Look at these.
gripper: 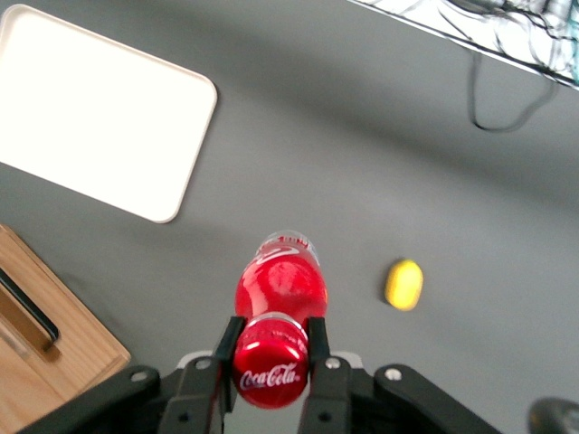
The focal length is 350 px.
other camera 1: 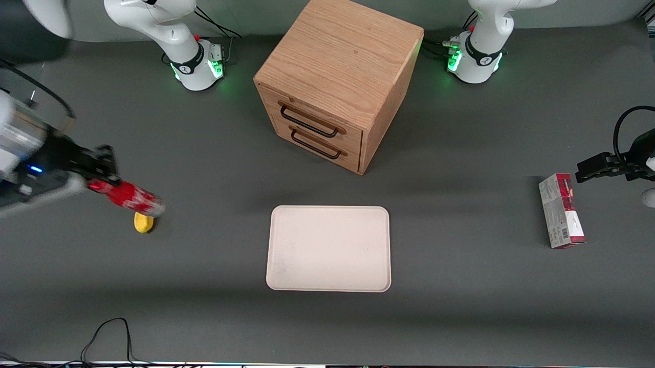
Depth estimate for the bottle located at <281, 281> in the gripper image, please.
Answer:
Approximately 6.8 in.
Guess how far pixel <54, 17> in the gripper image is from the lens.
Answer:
Its depth is about 23.3 in.
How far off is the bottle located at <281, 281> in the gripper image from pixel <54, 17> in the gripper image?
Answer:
My estimate is 27.3 in.
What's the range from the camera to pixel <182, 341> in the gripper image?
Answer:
Looks like 26.1 in.
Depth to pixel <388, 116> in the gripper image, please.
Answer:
About 23.8 in from the camera.
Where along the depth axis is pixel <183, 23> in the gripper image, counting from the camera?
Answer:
Estimated at 23.2 in.
